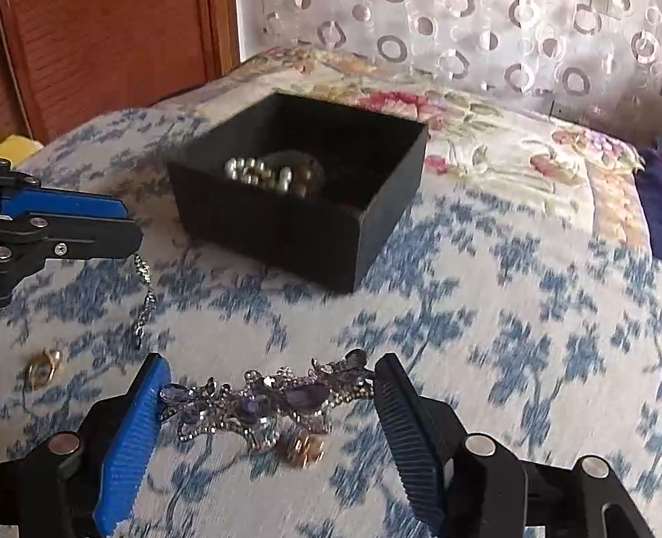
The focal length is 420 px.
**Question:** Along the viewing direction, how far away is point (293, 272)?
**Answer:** 9.5 inches

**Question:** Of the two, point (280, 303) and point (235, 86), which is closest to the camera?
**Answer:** point (280, 303)

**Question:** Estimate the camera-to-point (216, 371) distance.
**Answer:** 7.7 inches

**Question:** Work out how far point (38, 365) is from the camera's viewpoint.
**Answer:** 7.2 inches

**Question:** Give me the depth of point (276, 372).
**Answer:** 7.7 inches

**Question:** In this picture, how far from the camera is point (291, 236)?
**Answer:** 8.7 inches

